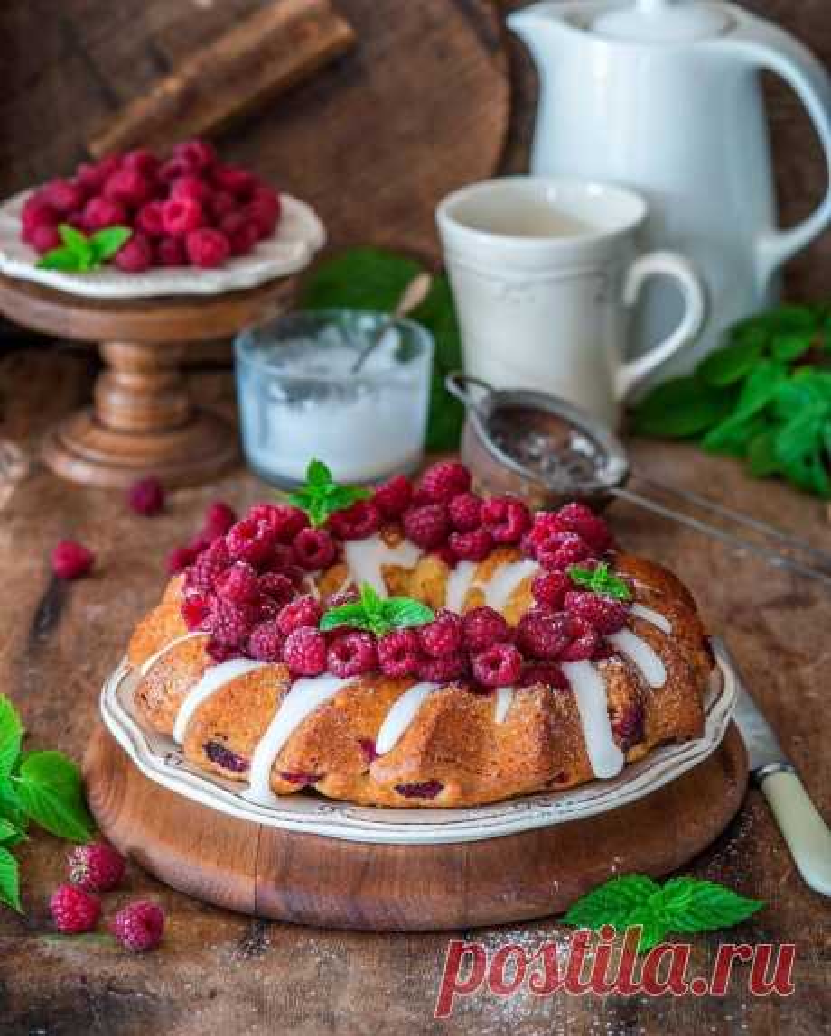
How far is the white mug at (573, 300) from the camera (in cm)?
124.8
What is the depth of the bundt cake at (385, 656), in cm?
93.1
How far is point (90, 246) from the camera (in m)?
1.180
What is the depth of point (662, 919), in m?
0.909
